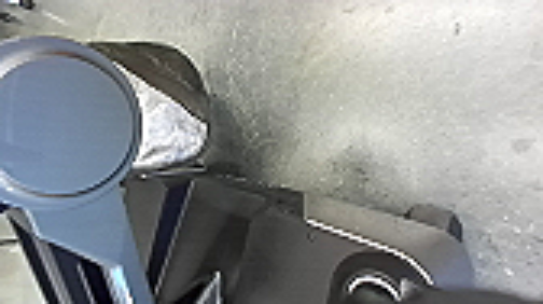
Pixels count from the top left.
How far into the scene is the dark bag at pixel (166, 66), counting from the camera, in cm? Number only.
56.8
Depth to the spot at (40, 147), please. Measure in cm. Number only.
20.2
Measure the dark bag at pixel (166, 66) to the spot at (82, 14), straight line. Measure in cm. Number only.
123.2
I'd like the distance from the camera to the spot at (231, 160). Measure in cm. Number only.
78.0
